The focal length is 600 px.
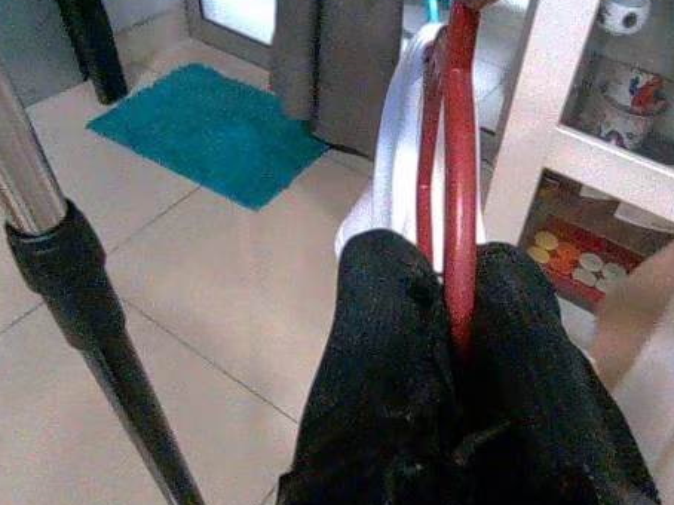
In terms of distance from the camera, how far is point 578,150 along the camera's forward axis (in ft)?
2.169

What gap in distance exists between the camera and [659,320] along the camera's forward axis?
0.888 ft

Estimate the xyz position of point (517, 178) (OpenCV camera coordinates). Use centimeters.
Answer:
(22.5, -9.2, 72.8)

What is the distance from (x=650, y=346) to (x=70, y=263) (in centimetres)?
25.4

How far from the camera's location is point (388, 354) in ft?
0.213

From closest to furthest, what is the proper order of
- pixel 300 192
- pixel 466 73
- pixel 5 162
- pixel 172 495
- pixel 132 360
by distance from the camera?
pixel 466 73
pixel 5 162
pixel 132 360
pixel 172 495
pixel 300 192

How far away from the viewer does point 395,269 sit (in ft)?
0.248

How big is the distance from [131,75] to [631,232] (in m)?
1.189

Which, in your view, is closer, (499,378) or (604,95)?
(499,378)

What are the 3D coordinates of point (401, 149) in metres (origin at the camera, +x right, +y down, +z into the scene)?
(0.015, -0.024, 0.135)

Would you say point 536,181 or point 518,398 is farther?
point 536,181

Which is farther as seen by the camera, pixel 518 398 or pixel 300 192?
pixel 300 192

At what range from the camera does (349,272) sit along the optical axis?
79mm

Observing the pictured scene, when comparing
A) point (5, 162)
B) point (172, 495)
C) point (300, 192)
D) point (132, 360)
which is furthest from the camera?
point (300, 192)

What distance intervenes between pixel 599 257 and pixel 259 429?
1.903 feet

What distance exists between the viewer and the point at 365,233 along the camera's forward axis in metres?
0.084

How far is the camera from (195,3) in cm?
148.4

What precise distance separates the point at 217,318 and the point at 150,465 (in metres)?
0.642

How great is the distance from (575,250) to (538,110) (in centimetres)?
34.4

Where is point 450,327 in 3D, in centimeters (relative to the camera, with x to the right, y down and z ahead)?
(1.4, 0.9, 7.4)

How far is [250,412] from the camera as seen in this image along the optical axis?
935mm

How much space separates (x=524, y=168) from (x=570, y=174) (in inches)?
2.22

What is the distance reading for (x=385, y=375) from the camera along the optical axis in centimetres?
6.3
